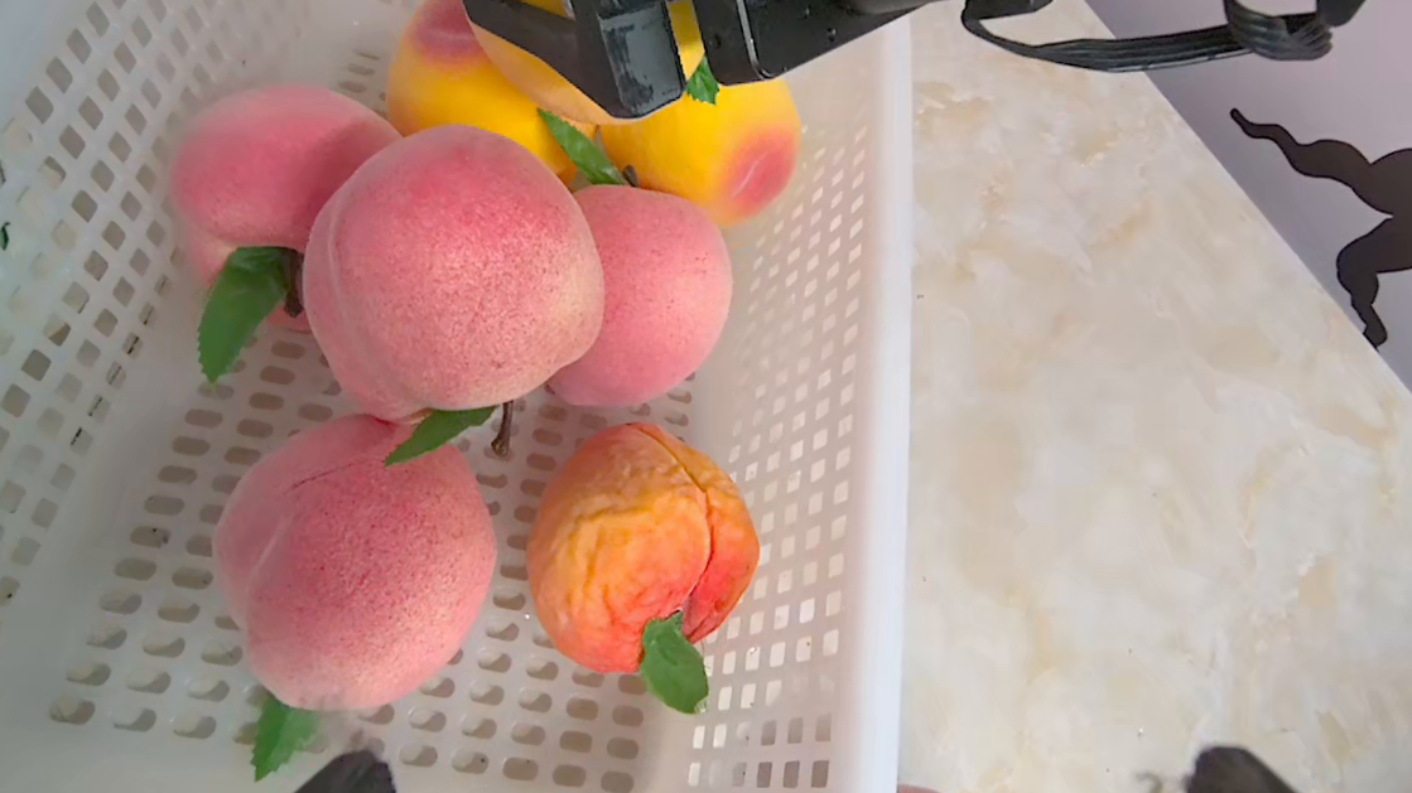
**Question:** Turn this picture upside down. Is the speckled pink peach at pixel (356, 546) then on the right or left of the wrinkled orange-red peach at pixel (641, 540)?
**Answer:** Right.

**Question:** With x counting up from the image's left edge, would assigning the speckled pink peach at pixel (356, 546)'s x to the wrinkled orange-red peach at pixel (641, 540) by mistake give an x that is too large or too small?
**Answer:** Too small.

